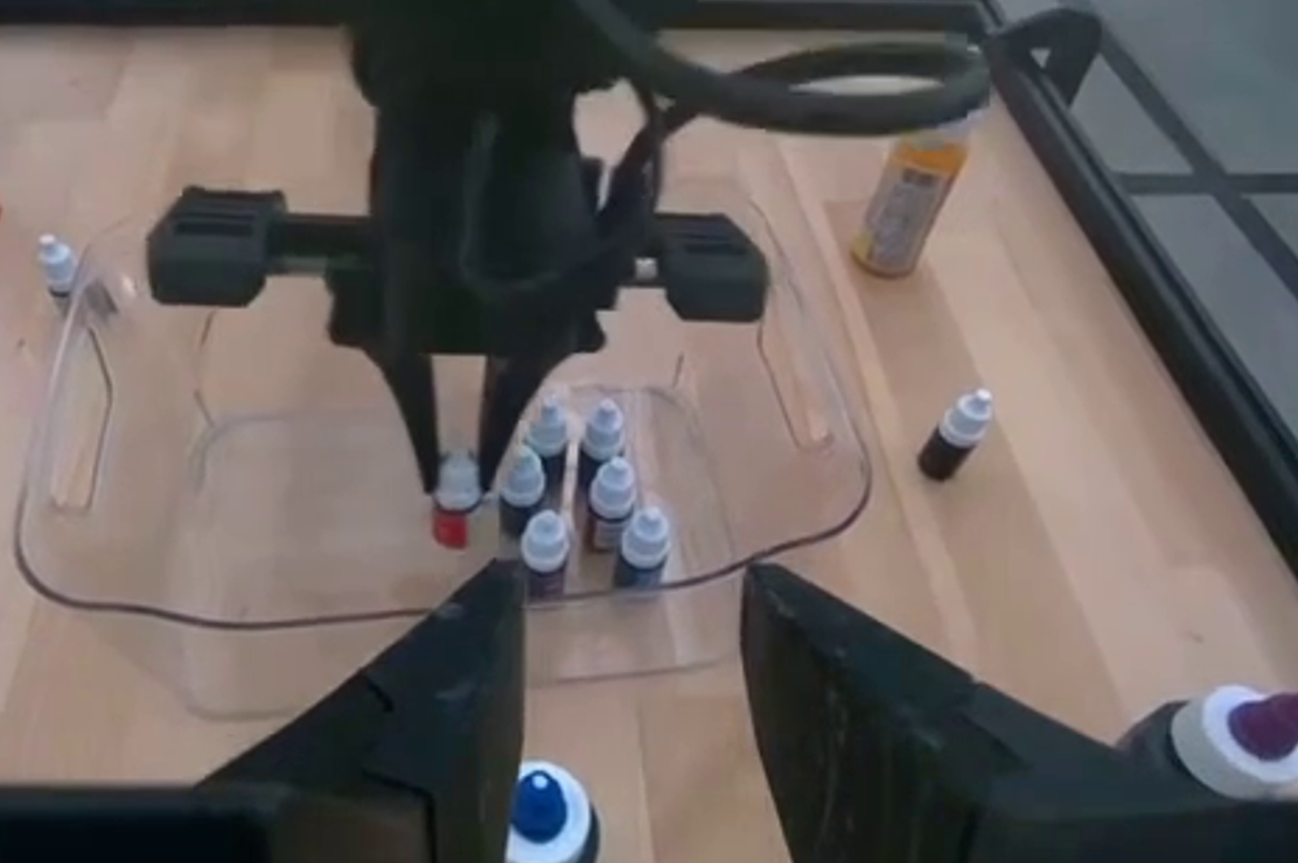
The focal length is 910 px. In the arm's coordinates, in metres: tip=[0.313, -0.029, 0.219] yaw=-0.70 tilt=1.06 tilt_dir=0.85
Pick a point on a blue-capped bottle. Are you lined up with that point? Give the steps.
Blue-capped bottle: at (539, 847)
Going straight down, the gripper lands: below the image
Offset right in the image ~ -0.006 m
Offset up in the image ~ 0.020 m
Image right, in the arm's axes = (cos(yaw), sin(yaw)) = (cos(-0.70), sin(-0.70)) = (0.765, -0.644)
Image up, in the arm's axes = (-sin(yaw), cos(yaw)) = (0.644, 0.765)
Move = offset right * image right + offset up * image up = -0.006 * (0.765, -0.644) + 0.020 * (0.644, 0.765) = (0.008, 0.019) m
Target = tip + move = (0.313, -0.029) + (0.008, 0.019) = (0.321, -0.010) m
Length of the move = sqrt(0.008**2 + 0.019**2) = 0.021 m
Lined up (within 0.02 m)? 0.021 >= 0.02, so no
